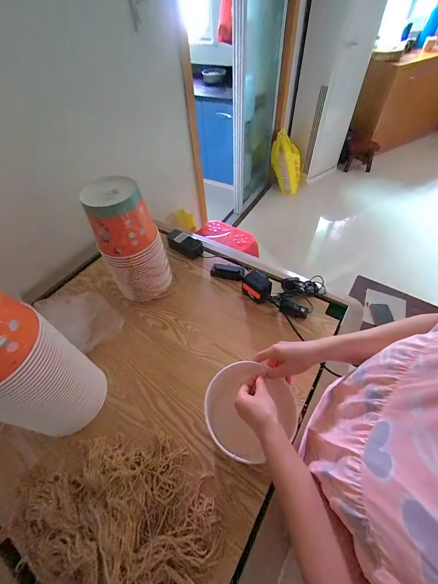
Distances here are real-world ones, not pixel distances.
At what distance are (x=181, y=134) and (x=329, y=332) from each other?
1.140 metres

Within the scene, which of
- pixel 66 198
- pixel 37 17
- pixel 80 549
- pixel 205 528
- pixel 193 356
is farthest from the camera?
pixel 66 198

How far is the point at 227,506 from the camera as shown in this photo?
461 mm

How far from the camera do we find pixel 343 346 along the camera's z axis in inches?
16.93

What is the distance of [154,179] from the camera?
4.872 ft

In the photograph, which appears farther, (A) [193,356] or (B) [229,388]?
(A) [193,356]

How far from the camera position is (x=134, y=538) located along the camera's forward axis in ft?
1.313

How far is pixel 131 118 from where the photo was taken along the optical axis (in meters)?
1.205

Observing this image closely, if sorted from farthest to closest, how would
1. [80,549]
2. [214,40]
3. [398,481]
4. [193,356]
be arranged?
1. [214,40]
2. [193,356]
3. [80,549]
4. [398,481]

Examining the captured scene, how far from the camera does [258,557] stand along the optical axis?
0.422 m

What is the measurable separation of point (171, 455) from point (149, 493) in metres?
0.069

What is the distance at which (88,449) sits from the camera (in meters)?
0.506

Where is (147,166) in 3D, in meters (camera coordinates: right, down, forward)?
(-0.403, -0.709, 1.410)

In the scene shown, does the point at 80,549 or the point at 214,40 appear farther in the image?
the point at 214,40

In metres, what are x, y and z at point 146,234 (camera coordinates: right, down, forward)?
(-0.183, -0.144, 0.628)

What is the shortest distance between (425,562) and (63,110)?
4.887 feet

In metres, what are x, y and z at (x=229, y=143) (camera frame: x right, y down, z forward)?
(0.104, -1.425, 2.408)

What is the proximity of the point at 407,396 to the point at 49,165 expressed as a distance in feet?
4.703

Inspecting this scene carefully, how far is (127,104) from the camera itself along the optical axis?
3.743ft

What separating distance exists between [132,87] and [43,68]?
331mm

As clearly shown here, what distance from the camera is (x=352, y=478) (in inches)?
10.07

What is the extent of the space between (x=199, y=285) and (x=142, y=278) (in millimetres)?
185

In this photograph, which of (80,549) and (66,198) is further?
(66,198)
